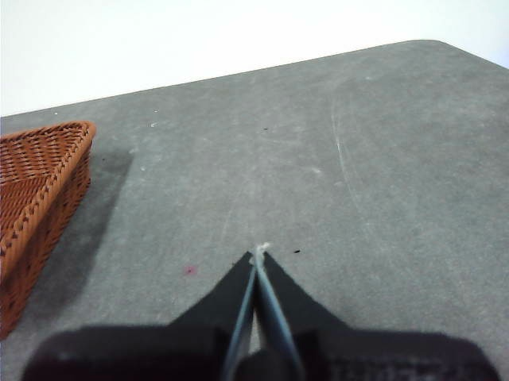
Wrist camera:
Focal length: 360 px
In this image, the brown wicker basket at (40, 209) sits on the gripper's left.
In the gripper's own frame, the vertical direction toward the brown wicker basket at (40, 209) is down.
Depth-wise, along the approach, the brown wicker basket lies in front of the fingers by 5.8 inches.
